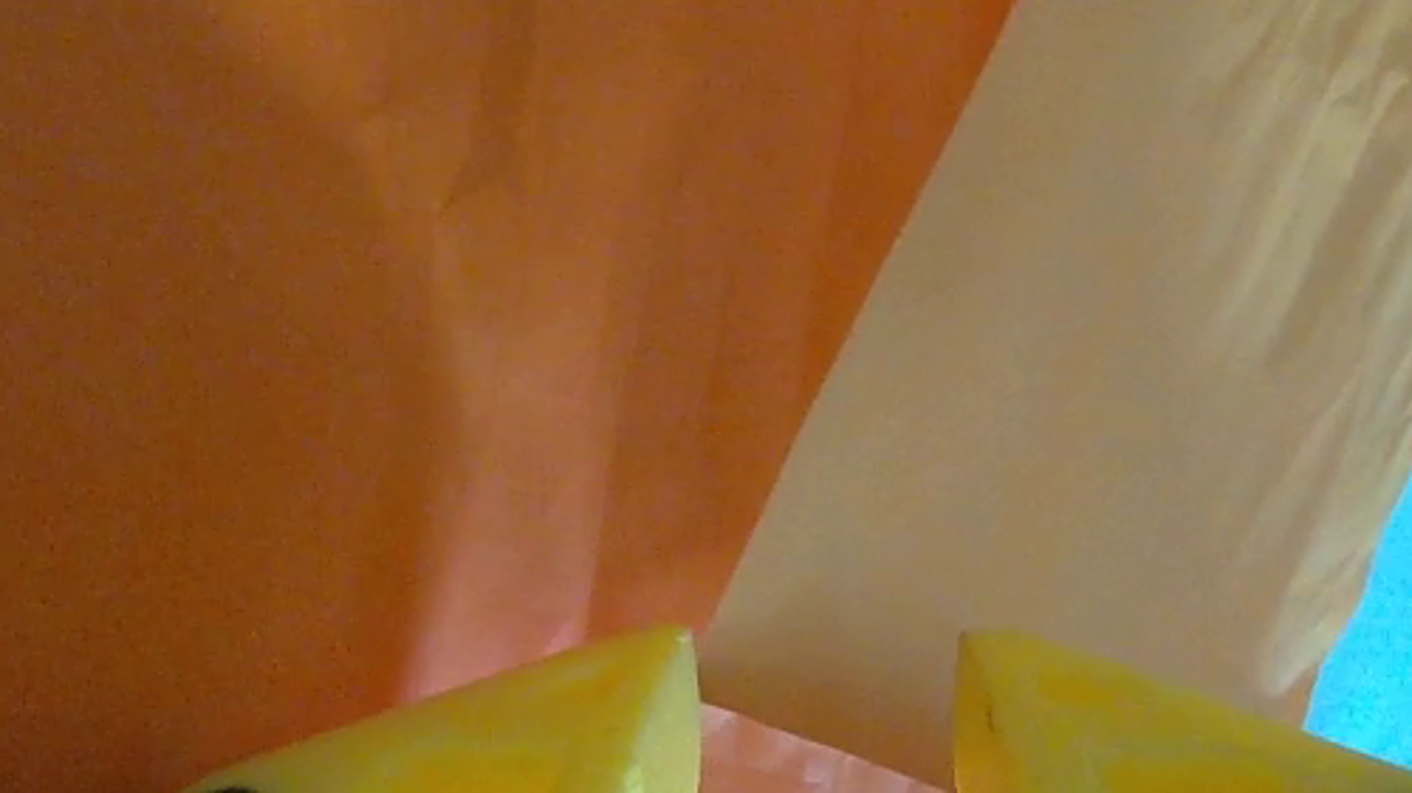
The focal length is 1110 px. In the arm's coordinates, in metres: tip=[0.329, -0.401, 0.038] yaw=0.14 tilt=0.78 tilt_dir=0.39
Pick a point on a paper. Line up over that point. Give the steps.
Paper: at (343, 97)
Going straight down, the gripper lands at: (675, 584)
Error right in the picture ≈ -0.026 m
Error up in the picture ≈ 0.050 m
Picture right, in the arm's axes = (cos(yaw), sin(yaw)) = (cos(0.14), sin(0.14)) = (0.990, 0.140)
Picture up, in the arm's axes = (-sin(yaw), cos(yaw)) = (-0.140, 0.990)
Move = error right * picture right + error up * picture up = -0.026 * (0.990, 0.140) + 0.050 * (-0.140, 0.990) = (-0.033, 0.046) m
Goal = tip + move = (0.329, -0.401) + (-0.033, 0.046) = (0.296, -0.355) m
Distance to move = sqrt((-0.033)^2 + 0.046^2) = 0.057 m
Lined up before the move (within 0.02 m)? 0.057 >= 0.02, so no
